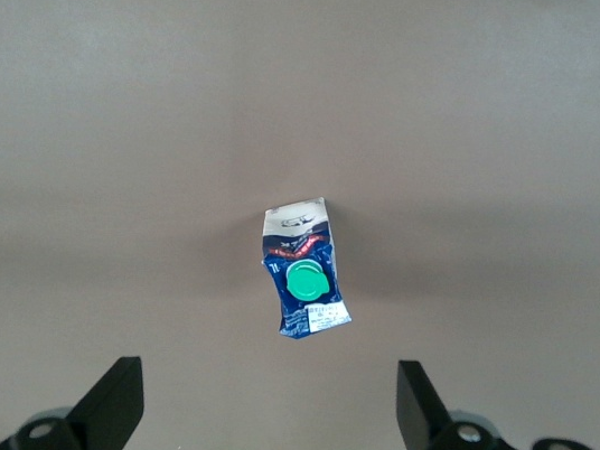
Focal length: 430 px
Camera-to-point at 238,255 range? roughly 55.8 centimetres
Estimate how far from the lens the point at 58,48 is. roughly 48.7 centimetres
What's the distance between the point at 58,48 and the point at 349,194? roughly 37.9 centimetres
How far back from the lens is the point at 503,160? roughly 53.1 centimetres
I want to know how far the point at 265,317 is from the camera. roughly 58.3 centimetres
